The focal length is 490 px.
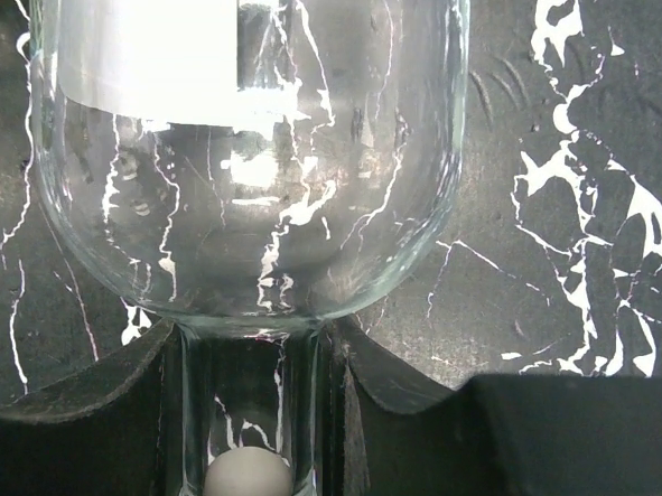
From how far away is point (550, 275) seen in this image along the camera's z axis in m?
0.17

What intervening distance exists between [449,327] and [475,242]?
3.1 cm

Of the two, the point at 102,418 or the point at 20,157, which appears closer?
the point at 102,418

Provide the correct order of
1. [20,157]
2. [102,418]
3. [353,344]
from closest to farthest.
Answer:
[102,418], [353,344], [20,157]

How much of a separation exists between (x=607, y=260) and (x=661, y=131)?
4.7 cm

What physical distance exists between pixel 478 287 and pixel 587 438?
14.3 cm

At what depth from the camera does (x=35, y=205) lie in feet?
0.54

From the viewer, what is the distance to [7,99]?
0.16 metres

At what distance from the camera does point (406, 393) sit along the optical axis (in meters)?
0.08

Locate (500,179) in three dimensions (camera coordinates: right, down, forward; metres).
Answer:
(0.057, -0.023, 0.172)

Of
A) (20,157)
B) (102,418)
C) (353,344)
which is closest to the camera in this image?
(102,418)

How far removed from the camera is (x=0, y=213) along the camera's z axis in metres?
0.16

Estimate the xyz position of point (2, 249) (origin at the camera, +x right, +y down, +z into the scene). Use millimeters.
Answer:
(-118, 0, 163)

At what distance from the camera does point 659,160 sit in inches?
6.88

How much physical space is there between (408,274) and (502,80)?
7.4 centimetres

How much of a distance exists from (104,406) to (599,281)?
165mm

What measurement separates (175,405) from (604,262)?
0.488 ft

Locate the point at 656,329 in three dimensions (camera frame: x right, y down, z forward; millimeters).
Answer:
(111, 28, 176)

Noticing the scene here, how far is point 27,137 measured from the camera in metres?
0.16

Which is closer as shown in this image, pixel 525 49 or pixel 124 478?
pixel 124 478

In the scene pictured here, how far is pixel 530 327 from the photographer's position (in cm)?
17.4

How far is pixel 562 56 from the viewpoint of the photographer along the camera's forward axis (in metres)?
0.17
